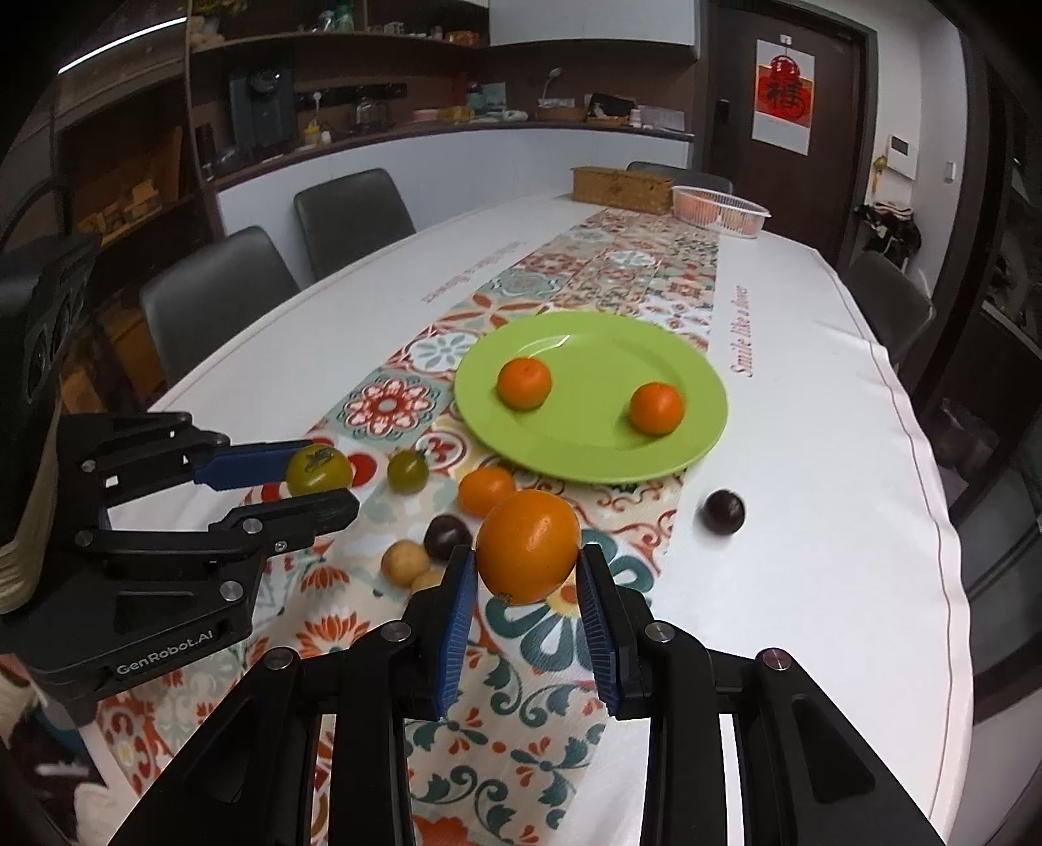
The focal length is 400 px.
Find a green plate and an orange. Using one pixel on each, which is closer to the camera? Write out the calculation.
Green plate: at (580, 436), depth: about 28.8 cm
Orange: at (526, 550), depth: about 11.2 cm
Compare the depths: 11.2 < 28.8
Closer: orange
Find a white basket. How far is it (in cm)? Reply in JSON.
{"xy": [710, 209], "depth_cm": 74.7}
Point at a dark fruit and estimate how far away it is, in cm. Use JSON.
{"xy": [721, 509], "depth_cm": 22.5}
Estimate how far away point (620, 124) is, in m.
1.44
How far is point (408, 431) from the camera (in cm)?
30.2
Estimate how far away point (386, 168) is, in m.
1.07
